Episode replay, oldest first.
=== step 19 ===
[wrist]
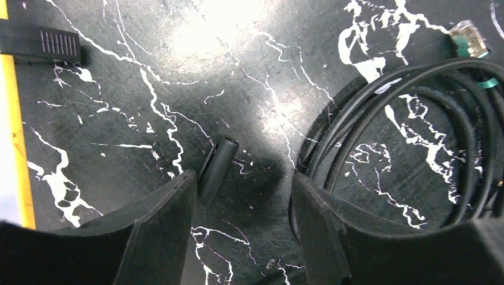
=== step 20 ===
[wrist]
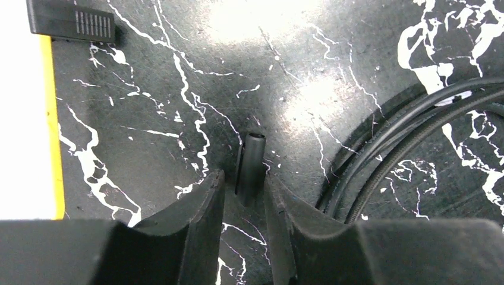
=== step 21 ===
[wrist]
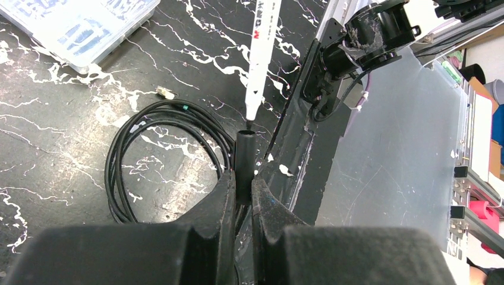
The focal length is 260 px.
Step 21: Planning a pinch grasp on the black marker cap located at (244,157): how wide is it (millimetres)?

11 mm.

